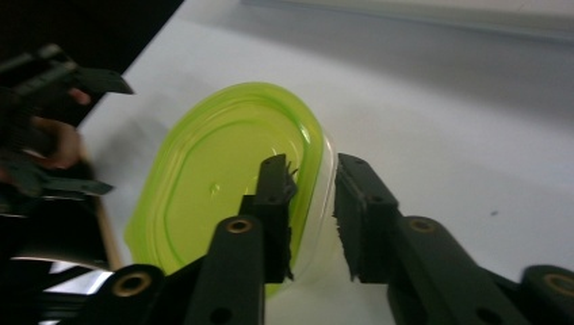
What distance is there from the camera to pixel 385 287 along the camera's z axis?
133 mm

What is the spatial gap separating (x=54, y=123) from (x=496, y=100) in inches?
13.96

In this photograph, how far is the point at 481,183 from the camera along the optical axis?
5.10 inches

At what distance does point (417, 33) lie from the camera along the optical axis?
7.12 inches

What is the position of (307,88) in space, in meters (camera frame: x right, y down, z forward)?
(0.016, -0.053, 0.213)

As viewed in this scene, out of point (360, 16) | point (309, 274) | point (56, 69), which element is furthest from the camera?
point (56, 69)

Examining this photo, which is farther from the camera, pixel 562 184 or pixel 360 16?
pixel 360 16

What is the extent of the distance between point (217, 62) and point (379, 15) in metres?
0.165

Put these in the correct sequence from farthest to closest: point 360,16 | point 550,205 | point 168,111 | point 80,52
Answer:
point 80,52 → point 168,111 → point 360,16 → point 550,205

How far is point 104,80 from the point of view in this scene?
0.245 m

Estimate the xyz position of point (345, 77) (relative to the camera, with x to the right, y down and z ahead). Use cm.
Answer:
(4.0, -5.7, 19.7)

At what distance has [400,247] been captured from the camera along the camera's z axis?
68 millimetres

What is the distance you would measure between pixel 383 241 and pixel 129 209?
260 mm

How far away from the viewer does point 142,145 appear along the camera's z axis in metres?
0.307

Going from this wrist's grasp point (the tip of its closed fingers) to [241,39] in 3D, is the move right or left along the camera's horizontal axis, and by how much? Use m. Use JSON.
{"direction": "left", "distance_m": 0.053}

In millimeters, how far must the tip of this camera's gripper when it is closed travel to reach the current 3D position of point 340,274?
62

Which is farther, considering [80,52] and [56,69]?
[80,52]

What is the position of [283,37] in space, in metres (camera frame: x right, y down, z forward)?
(-0.002, -0.108, 0.254)

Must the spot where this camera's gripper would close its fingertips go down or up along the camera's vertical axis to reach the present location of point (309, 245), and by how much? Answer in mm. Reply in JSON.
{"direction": "down", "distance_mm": 39}

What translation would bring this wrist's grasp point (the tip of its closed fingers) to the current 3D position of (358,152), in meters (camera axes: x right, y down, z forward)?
(0.032, -0.012, 0.057)

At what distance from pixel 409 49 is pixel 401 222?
0.144 m

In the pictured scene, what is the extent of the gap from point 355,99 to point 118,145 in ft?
0.921

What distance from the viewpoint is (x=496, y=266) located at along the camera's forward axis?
4.52 inches

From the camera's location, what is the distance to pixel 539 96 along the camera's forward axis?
0.131m

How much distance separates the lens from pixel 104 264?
1.509 feet

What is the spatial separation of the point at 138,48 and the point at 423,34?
3.850ft
